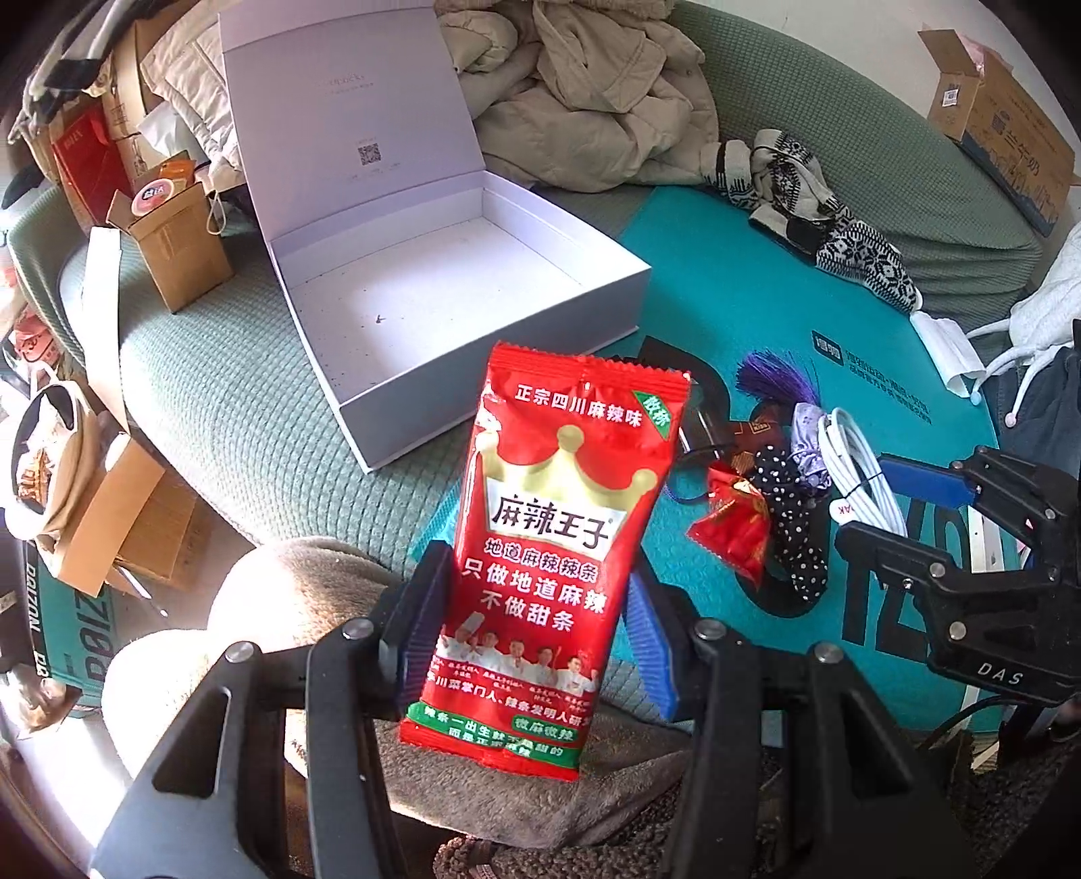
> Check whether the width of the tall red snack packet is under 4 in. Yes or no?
yes
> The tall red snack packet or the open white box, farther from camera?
the open white box
